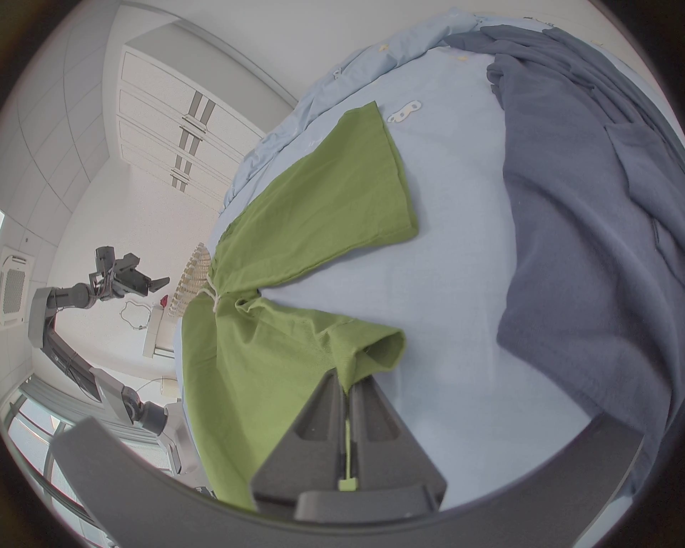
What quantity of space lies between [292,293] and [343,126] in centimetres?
24.7

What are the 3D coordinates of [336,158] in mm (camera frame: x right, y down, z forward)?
(-7, -158, 226)

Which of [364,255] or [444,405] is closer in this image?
[444,405]

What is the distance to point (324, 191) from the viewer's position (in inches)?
8.26

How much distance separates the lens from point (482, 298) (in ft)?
0.25

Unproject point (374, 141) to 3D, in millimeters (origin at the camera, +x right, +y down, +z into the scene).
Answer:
(39, -155, 186)

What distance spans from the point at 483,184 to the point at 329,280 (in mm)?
130

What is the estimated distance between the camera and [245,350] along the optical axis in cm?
15.4

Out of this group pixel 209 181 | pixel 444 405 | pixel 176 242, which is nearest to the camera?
pixel 444 405

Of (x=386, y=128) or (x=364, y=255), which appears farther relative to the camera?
(x=386, y=128)

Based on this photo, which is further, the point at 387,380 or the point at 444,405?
the point at 387,380

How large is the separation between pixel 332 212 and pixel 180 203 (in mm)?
2708

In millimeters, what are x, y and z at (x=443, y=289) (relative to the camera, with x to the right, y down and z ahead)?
(53, 8, 89)

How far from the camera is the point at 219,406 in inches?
5.63

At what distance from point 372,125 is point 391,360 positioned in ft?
0.88

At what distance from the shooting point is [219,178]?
148.7 centimetres

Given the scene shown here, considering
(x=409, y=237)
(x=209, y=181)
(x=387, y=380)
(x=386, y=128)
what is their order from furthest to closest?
(x=209, y=181) → (x=386, y=128) → (x=409, y=237) → (x=387, y=380)

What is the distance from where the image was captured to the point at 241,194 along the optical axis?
2.496 feet

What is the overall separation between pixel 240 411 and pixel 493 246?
0.23 m

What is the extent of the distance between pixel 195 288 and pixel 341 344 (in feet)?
1.86

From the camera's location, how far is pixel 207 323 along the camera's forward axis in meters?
0.26

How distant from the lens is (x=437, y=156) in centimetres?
12.4

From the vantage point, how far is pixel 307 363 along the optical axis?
0.11 metres
